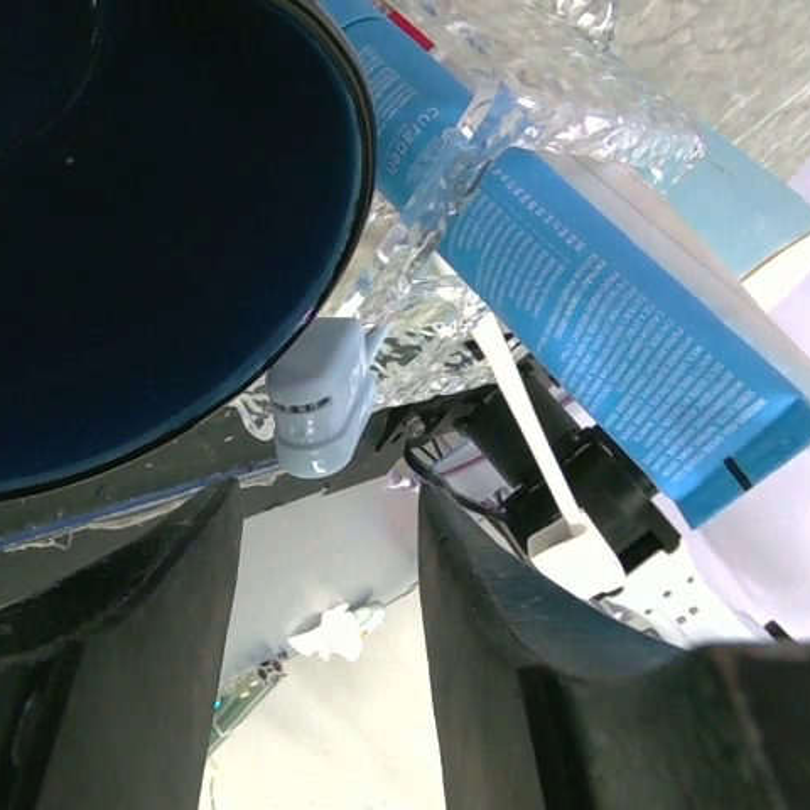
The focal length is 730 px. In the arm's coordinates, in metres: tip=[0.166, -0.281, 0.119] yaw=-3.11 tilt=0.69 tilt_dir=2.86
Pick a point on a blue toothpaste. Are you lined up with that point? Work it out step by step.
Blue toothpaste: pixel (679, 388)
Spot straight below the gripper: (81, 181)
Error right in the picture ≈ 0.055 m
Error up in the picture ≈ 0.028 m (as if seen from straight overhead; perspective puts the point's pixel below the landing spot)
Picture right, in the arm's axes = (cos(yaw), sin(yaw)) = (cos(-3.11), sin(-3.11)) = (-1.000, -0.032)
Picture up, in the arm's axes = (-sin(yaw), cos(yaw)) = (0.032, -1.000)
Move = error right × picture right + error up × picture up = 0.055 × (-1.000, -0.032) + 0.028 × (0.032, -1.000) = (-0.054, -0.030) m
Goal = tip + move = (0.166, -0.281) + (-0.054, -0.030) = (0.112, -0.311) m
Length of the move = √((-0.054)² + (-0.030)²) = 0.062 m
Lined up (within 0.02 m)? 0.062 ≥ 0.02, so no
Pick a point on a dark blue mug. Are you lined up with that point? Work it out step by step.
Dark blue mug: pixel (9, 203)
Spot straight below the gripper: (81, 181)
Error right in the picture ≈ -0.020 m
Error up in the picture ≈ 0.025 m (as if seen from straight overhead; perspective puts the point's pixel below the landing spot)
Picture right, in the arm's axes = (cos(yaw), sin(yaw)) = (cos(-3.11), sin(-3.11)) = (-1.000, -0.032)
Picture up, in the arm's axes = (-sin(yaw), cos(yaw)) = (0.032, -1.000)
Move = error right × picture right + error up × picture up = -0.020 × (-1.000, -0.032) + 0.025 × (0.032, -1.000) = (0.021, -0.024) m
Goal = tip + move = (0.166, -0.281) + (0.021, -0.024) = (0.187, -0.305) m
Length of the move = √(0.021² + (-0.024)²) = 0.032 m
Lined up (within 0.02 m)? 0.032 ≥ 0.02, so no
